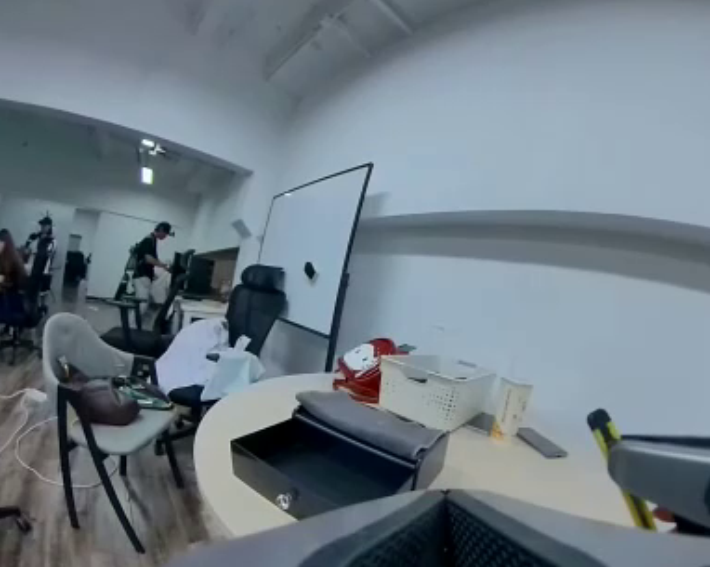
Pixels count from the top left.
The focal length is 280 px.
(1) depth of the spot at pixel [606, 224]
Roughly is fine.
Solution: 709 millimetres.
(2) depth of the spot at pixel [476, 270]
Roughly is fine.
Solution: 1129 millimetres.
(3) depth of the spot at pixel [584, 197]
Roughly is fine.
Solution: 731 millimetres.
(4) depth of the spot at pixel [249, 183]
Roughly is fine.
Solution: 2950 millimetres.
